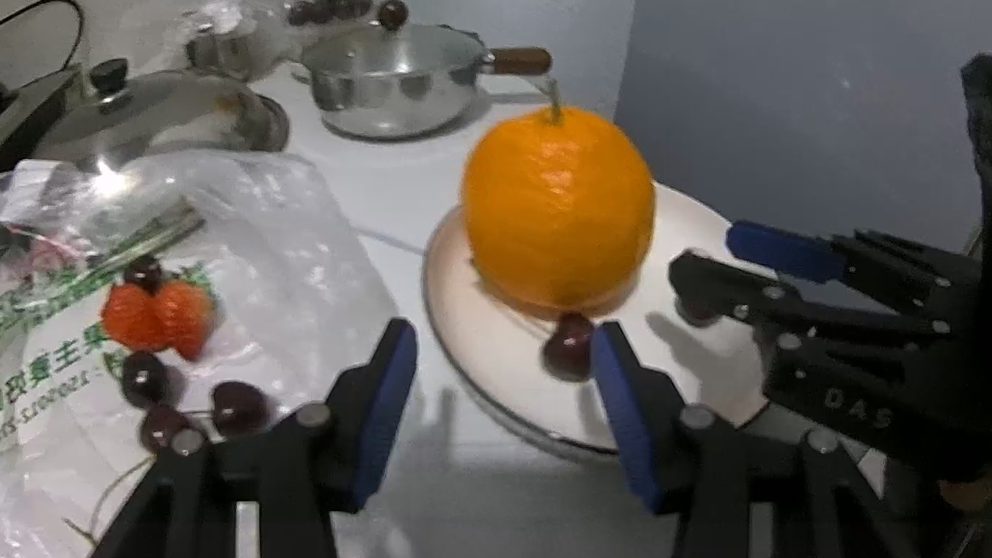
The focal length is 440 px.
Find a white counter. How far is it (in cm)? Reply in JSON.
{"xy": [388, 187], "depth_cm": 30.4}
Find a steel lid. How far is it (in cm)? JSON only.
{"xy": [165, 115], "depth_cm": 27.1}
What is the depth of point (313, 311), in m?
0.159
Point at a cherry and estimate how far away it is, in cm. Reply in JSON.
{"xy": [567, 354], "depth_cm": 16.7}
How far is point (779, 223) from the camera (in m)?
0.389
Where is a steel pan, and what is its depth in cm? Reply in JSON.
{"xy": [396, 94], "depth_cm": 32.0}
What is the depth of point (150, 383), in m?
0.138
